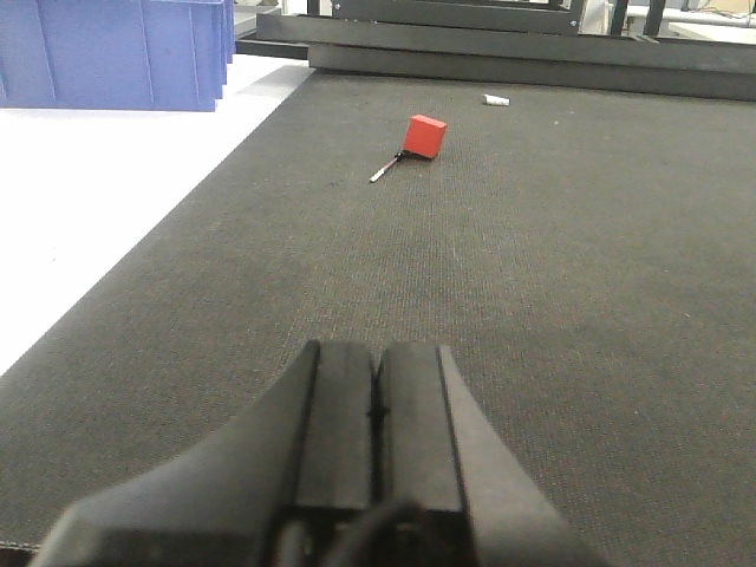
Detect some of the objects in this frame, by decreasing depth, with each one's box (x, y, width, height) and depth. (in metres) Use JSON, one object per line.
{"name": "blue plastic bin", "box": [0, 0, 234, 111], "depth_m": 0.854}
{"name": "red block", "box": [403, 115, 45, 43], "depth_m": 0.617}

